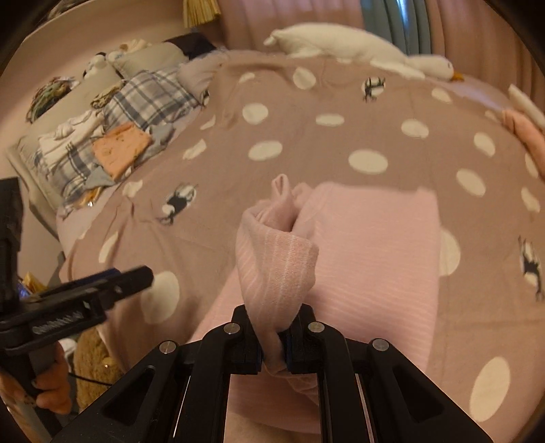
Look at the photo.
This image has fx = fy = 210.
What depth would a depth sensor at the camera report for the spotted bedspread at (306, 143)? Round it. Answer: 37 cm
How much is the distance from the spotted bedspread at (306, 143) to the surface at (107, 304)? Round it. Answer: 39 cm
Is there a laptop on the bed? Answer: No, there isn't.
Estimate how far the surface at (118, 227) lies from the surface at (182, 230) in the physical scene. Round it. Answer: 18 cm
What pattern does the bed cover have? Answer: It has pale oval spots and small black-and-white animal figures on a brown background.
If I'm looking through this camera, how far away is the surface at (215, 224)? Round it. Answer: 28 cm
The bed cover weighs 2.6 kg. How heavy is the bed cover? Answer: 2.6 kg
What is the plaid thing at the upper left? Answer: It is a piece of checked fabric, in a pile of clothes and other cloth items.
